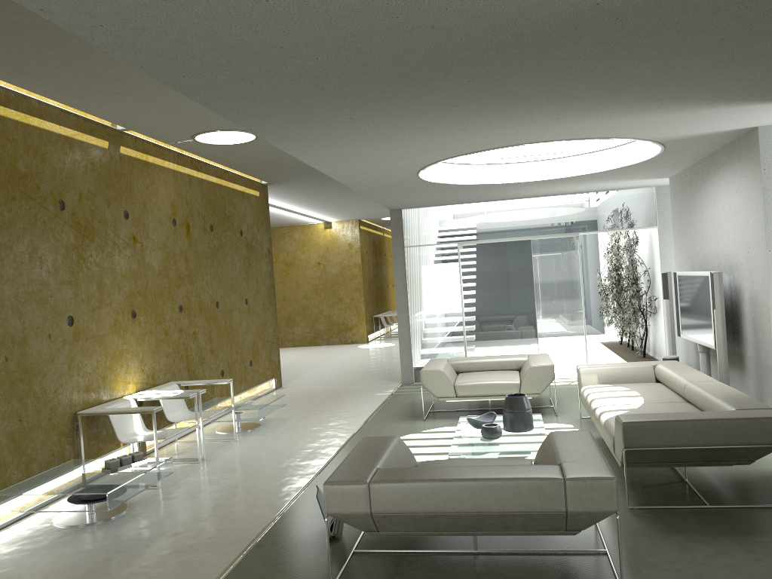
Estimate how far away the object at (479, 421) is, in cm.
609.5
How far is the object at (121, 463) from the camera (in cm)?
519.0
